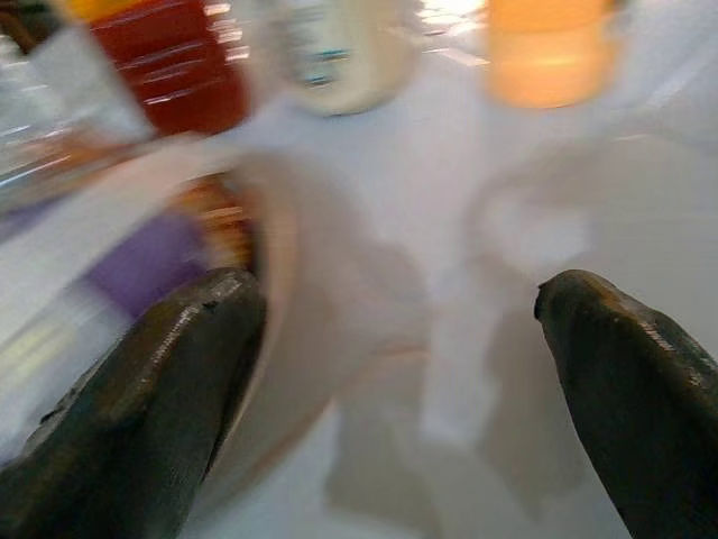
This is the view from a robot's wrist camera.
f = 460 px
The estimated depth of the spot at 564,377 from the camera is 8.6 centimeters.
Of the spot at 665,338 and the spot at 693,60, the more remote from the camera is the spot at 693,60.
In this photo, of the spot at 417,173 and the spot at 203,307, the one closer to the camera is the spot at 203,307.
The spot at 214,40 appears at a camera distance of 19.2 centimeters.
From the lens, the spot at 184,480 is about 7.1 centimeters away.
